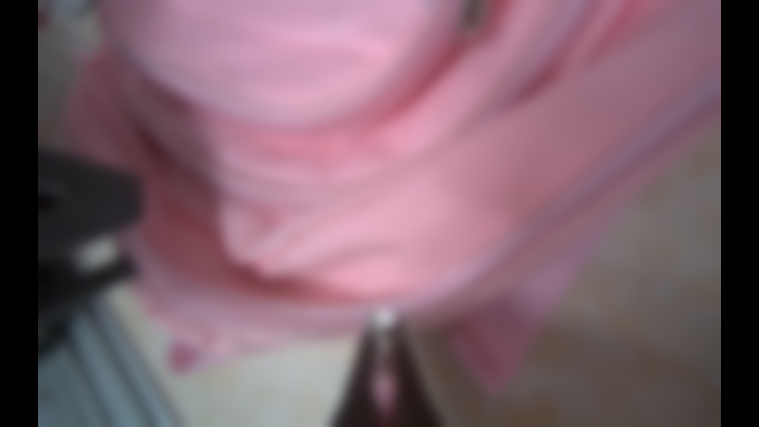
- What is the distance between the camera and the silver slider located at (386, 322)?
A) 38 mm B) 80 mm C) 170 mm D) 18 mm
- B)
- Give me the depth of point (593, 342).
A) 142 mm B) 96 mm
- B)
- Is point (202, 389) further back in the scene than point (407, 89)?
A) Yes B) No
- A)
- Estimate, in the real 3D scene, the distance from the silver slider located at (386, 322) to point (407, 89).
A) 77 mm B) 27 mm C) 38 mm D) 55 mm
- A)
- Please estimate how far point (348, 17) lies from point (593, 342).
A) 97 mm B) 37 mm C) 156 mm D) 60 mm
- C)
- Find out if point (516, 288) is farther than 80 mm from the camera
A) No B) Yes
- B)
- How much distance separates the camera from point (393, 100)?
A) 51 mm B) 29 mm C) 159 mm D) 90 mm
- D)
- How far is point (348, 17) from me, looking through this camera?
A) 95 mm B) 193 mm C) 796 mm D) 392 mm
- A)
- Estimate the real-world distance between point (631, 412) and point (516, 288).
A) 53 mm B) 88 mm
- A)
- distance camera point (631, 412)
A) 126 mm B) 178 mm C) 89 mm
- C)
